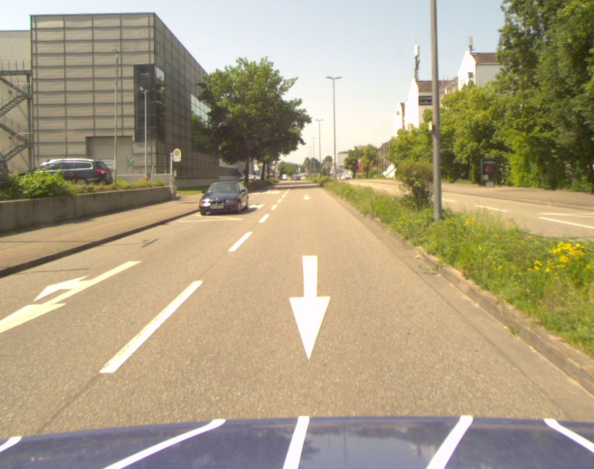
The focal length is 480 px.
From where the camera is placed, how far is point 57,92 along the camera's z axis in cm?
4072

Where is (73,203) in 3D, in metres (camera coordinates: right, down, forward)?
(-7.70, -1.14, 16.71)

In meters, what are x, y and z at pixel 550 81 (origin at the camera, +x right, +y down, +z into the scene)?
(12.60, -7.65, 22.99)

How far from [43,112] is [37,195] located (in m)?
31.1

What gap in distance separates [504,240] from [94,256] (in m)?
8.52

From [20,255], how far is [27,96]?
38.4 meters

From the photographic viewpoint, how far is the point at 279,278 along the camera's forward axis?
25.7 ft

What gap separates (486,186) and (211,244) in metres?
32.4

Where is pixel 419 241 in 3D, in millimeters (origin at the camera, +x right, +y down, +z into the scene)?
(2468, 94, 9688)

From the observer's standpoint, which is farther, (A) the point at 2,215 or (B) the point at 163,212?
(B) the point at 163,212

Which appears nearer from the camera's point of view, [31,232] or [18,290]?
[18,290]

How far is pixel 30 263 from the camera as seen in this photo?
9599 mm

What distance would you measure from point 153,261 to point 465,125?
3967cm

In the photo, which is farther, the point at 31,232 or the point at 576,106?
the point at 576,106

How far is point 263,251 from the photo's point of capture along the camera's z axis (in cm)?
1058

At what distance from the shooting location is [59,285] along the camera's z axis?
7980 mm

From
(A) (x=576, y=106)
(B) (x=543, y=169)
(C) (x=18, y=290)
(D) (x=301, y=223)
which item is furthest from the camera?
(B) (x=543, y=169)

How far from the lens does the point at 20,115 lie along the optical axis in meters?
45.1

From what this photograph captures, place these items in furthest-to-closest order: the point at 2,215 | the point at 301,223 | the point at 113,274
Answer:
the point at 301,223 → the point at 2,215 → the point at 113,274

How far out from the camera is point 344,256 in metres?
9.63

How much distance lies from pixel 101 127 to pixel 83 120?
1656 mm

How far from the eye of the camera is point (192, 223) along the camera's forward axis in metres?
17.5

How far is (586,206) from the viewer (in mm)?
19863
